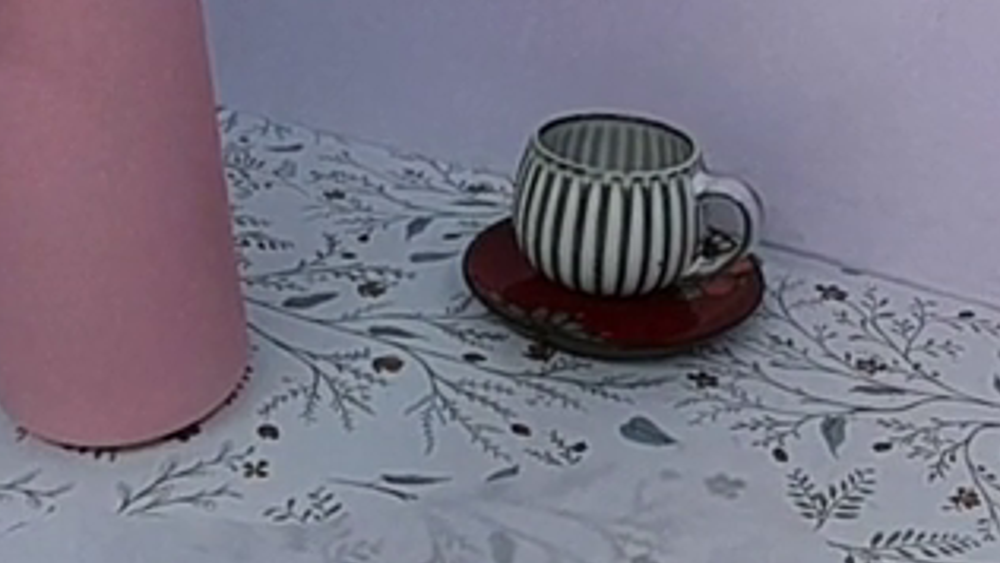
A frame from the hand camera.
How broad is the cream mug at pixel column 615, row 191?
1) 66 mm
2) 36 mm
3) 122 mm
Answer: 3
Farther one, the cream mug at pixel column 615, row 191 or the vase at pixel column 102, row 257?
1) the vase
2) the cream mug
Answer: 2
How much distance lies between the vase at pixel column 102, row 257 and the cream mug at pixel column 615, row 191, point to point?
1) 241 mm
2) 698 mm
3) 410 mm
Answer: 1
